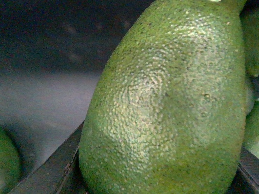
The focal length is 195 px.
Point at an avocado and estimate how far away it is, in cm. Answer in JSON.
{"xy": [170, 102], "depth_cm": 5.6}
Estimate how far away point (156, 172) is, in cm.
5.4
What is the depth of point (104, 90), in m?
0.062
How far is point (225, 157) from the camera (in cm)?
5.7
